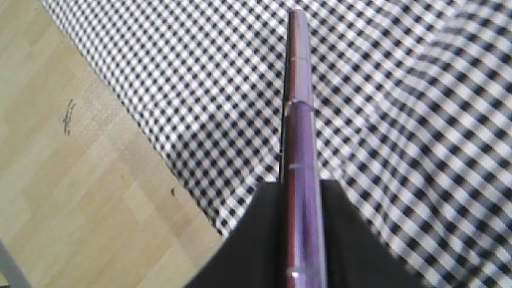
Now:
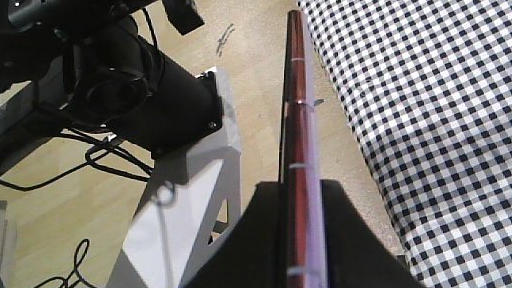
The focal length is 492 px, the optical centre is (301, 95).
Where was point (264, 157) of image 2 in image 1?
[137, 216]
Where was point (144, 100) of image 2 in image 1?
out of view
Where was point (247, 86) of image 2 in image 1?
[102, 153]
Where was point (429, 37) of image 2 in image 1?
[187, 38]
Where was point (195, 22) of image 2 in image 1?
moved
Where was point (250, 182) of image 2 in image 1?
[134, 245]
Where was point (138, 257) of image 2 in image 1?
out of view
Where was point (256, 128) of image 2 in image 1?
[123, 190]
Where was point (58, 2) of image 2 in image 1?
out of view
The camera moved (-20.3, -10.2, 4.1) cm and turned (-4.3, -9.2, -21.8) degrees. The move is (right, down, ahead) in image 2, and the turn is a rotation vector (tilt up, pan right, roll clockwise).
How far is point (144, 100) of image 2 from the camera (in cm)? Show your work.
Same point in image 1: out of view, so can't triangulate
Depth ≈ 45.9 cm
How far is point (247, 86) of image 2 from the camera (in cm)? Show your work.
Same point in image 1: (102, 153)
Lens distortion: small
Without the rotation = (102, 153) rotated by (4.3, 9.2, 21.8) degrees = (187, 55)
Parallax in x = 187 - 247 = -60 px
Pixels from centre = 187 - 301 = -114 px
Depth = (focal length * move right - pixels from centre * move ahead) / parallax = (492 * (-20.3) - (-114) * 4.1) / (-60) = (-9987.6 - (-467.4)) / (-60) = -9520.2 / (-60) = 158.7 cm
